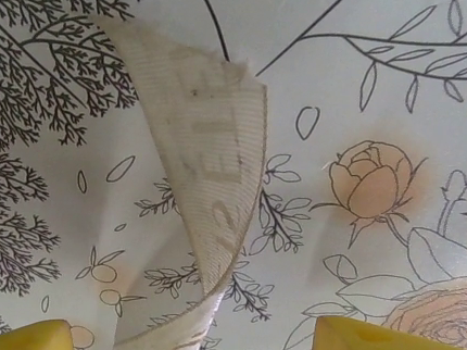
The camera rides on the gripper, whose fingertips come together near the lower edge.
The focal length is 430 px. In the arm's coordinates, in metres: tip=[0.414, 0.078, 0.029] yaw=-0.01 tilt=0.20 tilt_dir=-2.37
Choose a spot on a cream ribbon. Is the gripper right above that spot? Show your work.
Cream ribbon: pixel (203, 104)
Where the gripper would land: (201, 286)
Error right in the image ≈ 0.001 m
Error up in the image ≈ 0.049 m
Image right, in the arm's axes = (cos(yaw), sin(yaw)) = (cos(-0.01), sin(-0.01)) = (1.000, -0.010)
Image up, in the arm's axes = (-sin(yaw), cos(yaw)) = (0.010, 1.000)
Move = error right × image right + error up × image up = 0.001 × (1.000, -0.010) + 0.049 × (0.010, 1.000) = (0.001, 0.049) m
Target = tip + move = (0.414, 0.078) + (0.001, 0.049) = (0.415, 0.127) m
Length of the move = √(0.001² + 0.049²) = 0.049 m
Lined up (within 0.02 m)? 0.049 ≥ 0.02, so no
